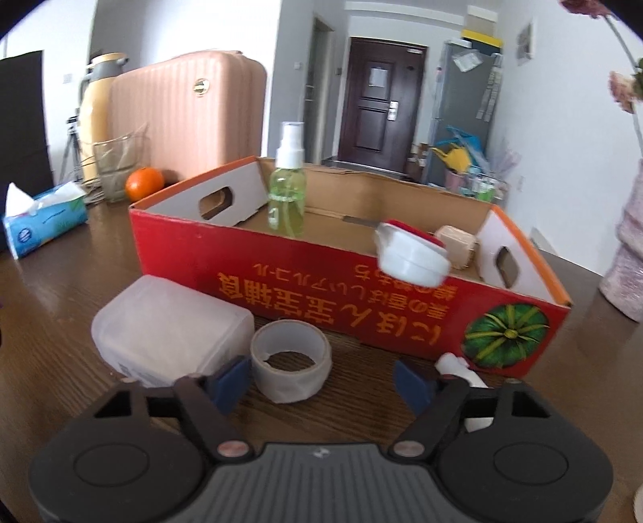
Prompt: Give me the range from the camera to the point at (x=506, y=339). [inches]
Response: ~6.5 inches

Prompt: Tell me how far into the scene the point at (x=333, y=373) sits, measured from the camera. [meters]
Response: ~0.181 meters

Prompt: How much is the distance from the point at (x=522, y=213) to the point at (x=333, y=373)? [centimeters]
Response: ~160.5 centimeters

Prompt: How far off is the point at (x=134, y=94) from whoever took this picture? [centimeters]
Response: ~36.1 centimeters

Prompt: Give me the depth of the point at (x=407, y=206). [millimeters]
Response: ~357 millimeters

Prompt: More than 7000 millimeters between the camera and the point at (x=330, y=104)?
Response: no

